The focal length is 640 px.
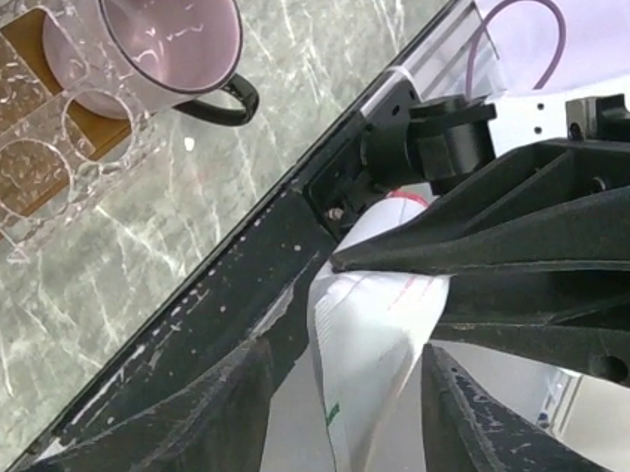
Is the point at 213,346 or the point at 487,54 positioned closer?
the point at 213,346

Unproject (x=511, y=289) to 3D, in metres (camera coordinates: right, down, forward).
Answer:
(0.056, 0.015, 0.177)

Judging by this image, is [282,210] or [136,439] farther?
[282,210]

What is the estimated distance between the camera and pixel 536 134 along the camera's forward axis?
49.6 centimetres

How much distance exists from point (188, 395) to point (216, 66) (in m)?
0.32

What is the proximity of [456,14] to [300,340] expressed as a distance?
445mm

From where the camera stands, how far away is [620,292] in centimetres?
16.3

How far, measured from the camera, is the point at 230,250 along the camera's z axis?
1.708 feet

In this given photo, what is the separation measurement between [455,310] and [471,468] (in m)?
0.10

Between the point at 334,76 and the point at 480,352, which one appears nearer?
the point at 334,76

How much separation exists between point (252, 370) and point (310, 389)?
17.78 inches

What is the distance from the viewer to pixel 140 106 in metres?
0.36

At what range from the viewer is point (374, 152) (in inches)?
23.98

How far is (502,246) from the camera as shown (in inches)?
6.48

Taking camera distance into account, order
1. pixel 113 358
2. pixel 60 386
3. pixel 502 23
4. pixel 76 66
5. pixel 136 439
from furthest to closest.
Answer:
pixel 502 23 > pixel 113 358 > pixel 60 386 > pixel 76 66 > pixel 136 439

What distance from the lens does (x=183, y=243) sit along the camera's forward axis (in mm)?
493

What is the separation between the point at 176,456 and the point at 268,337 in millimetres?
458

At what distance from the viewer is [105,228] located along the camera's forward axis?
452mm

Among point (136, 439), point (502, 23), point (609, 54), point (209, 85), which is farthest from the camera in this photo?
point (502, 23)

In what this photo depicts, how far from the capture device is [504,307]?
0.570 ft

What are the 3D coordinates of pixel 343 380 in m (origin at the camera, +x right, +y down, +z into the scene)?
(0.006, 0.029, 0.128)

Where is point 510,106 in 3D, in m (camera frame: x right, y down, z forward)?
(0.153, -0.101, 0.499)

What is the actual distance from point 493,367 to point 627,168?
0.65 metres
